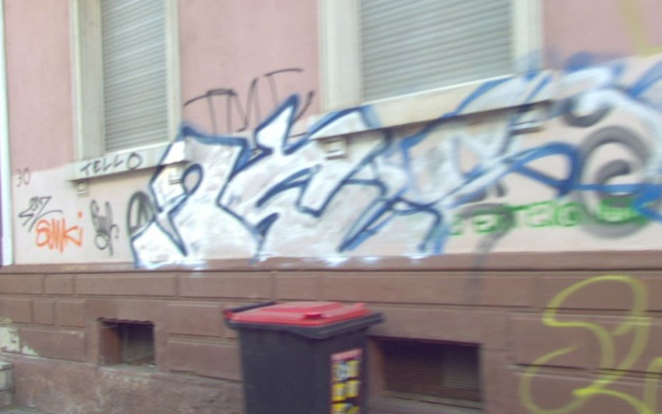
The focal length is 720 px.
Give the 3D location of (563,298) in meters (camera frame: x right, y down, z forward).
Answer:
(1.03, 0.40, 3.31)

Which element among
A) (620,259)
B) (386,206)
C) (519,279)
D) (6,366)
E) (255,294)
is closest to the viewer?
(620,259)

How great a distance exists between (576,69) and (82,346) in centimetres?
408

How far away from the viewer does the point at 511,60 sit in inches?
149

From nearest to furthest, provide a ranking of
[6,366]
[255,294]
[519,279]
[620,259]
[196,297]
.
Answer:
[620,259] < [519,279] < [255,294] < [196,297] < [6,366]

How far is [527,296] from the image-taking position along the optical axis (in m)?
3.42

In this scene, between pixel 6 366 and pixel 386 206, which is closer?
pixel 386 206

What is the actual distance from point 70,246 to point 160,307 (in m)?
1.26

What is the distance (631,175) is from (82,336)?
4126 mm

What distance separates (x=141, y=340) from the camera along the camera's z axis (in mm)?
5445

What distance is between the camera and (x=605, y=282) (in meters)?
3.22

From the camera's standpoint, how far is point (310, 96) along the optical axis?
4.34 m

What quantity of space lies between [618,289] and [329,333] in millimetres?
1257

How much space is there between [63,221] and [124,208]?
82 centimetres

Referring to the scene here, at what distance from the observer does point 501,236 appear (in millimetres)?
3568

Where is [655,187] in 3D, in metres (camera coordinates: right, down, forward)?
(1.37, -0.07, 3.21)

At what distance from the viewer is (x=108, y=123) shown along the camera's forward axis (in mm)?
5734

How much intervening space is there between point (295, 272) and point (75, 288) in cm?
229

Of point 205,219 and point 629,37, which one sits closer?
point 629,37

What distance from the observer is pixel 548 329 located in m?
3.33

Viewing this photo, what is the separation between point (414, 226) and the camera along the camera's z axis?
3858mm

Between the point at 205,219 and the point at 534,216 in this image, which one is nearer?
the point at 534,216

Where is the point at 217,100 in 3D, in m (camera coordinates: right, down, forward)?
(-0.76, -0.68, 4.79)
